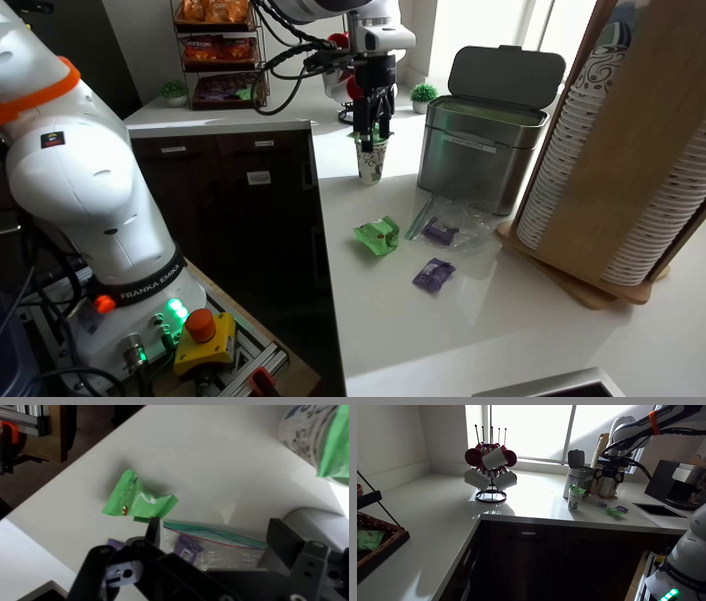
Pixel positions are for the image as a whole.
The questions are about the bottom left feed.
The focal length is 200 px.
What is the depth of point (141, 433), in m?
0.292
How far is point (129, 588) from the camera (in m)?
0.429
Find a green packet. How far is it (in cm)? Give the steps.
Pixel: (139, 498)
Edge pixels: (114, 489), (161, 518)
Apparent size = sqrt((161 - 114)**2 + (518 - 489)**2) = 55 px
Real size ~ 8.7 cm
Distance = focal length * real size / apparent size = 200 * 8.7 / 55 = 31.6 cm
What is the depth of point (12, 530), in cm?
37.8
